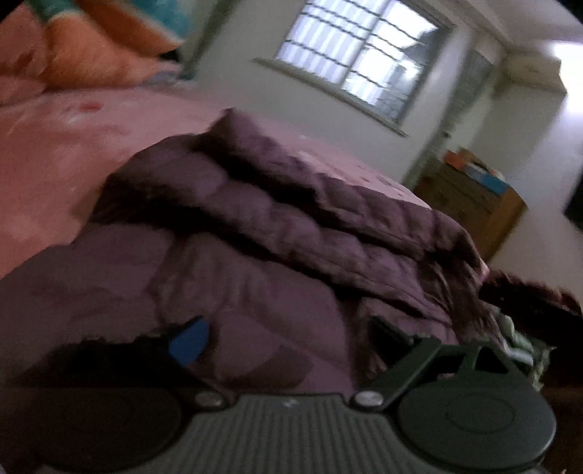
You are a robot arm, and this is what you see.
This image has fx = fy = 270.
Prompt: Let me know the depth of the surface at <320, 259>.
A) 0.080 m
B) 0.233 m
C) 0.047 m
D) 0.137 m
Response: B

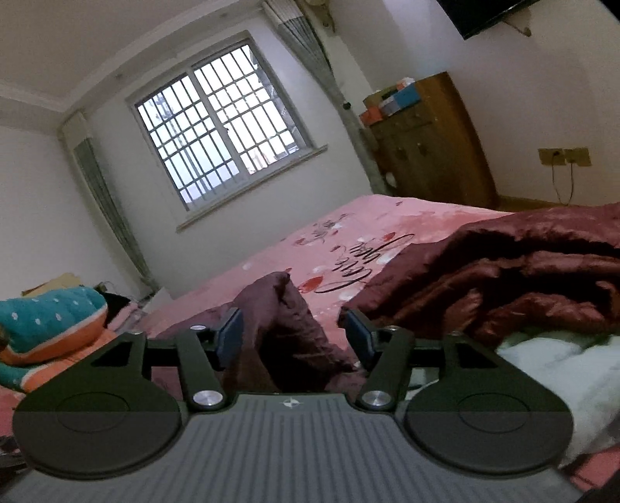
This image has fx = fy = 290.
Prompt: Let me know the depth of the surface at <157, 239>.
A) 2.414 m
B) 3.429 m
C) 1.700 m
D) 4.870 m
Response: A

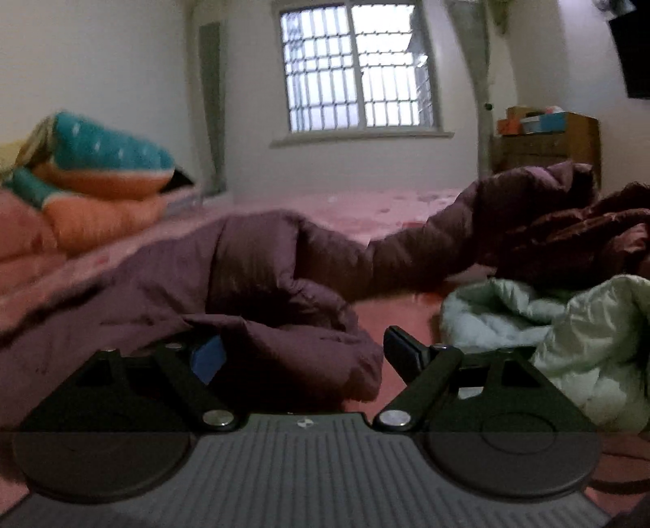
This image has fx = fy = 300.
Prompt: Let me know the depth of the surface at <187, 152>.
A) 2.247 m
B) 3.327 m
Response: A

